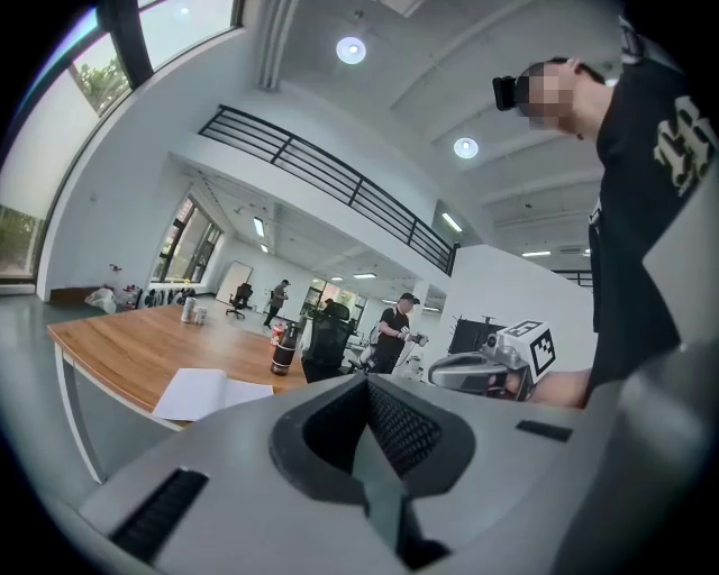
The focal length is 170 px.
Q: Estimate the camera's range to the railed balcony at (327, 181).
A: approximately 2636mm
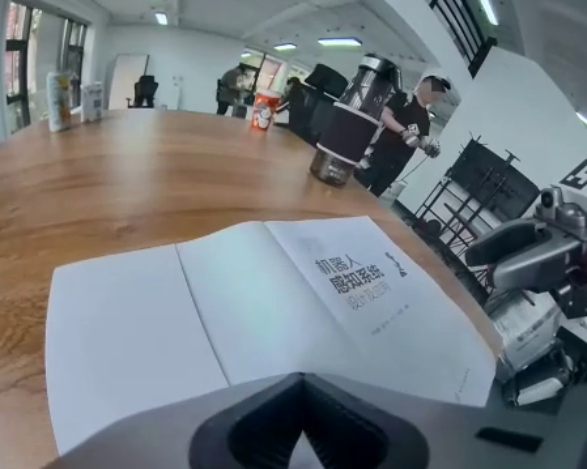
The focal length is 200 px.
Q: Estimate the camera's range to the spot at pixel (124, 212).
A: approximately 161mm
